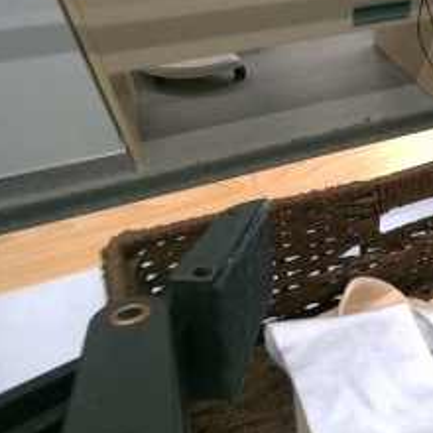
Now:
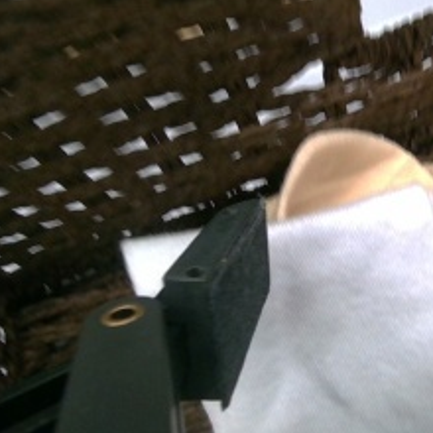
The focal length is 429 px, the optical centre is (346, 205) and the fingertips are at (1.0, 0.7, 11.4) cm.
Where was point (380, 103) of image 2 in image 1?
[385, 264]
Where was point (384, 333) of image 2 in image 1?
[391, 371]
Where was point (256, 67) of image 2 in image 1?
[333, 246]
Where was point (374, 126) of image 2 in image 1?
[382, 276]
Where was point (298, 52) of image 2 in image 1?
[349, 240]
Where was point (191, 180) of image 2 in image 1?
[290, 297]
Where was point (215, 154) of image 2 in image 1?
[305, 285]
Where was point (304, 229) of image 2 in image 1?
[353, 319]
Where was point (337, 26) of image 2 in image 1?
[369, 230]
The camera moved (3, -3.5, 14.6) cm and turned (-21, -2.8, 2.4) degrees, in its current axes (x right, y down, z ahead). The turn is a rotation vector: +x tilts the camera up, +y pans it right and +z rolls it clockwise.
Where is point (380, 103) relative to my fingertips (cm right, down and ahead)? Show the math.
In image 1: (385, 264)
Lens distortion: small
Corrected for the turn = (385, 264) rotated by (21, 2.8, -2.4) degrees = (407, 102)
Parallax in x = 407 - 380 = 27 px
Pixels from centre = 407 - 346 = 61 px
Depth = (focal length * move right - pixels from centre * move ahead) / parallax = (429 * 3 - 61 * 14.6) / 27 = (1287 - 890.6) / 27 = 396.4 / 27 = 14.7 cm
Right of the camera = (x - centre x) * depth / focal length = (380 - 346) * 14.7 / 429 = 1.2 cm
Down from the camera = (y - centre y) * depth / focal length = (103 - 205) * 14.7 / 429 = -3.5 cm
From the fingertips = (right, down, depth) - fingertips = (1.2, -3.5, 14.7) - (1.0, 0.7, 11.4) = (0.2, -4.2, 3.3) cm
Between the fingers? no
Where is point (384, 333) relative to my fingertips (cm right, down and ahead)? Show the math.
In image 1: (391, 371)
Lens distortion: small
Corrected for the turn = (391, 371) rotated by (21, 2.8, -2.4) degrees = (412, 204)
Parallax in y = 204 - 333 = -129 px
Pixels from centre = 204 - 205 = -1 px
Depth = (focal length * move down - pixels from centre * move ahead) / parallax = (429 * (-3.5) - (-1) * 14.6) / (-129) = (-1501.5 - (-14.6)) / (-129) = -1486.9 / (-129) = 11.5 cm
Right of the camera = (x - centre x) * depth / focal length = (384 - 346) * 11.5 / 429 = 1.0 cm
Down from the camera = (y - centre y) * depth / focal length = (333 - 205) * 11.5 / 429 = 3.4 cm
From the fingertips = (right, down, depth) - fingertips = (1.0, 3.4, 11.5) - (1.0, 0.7, 11.4) = (0.0, 2.7, 0.1) cm
Between the fingers? no
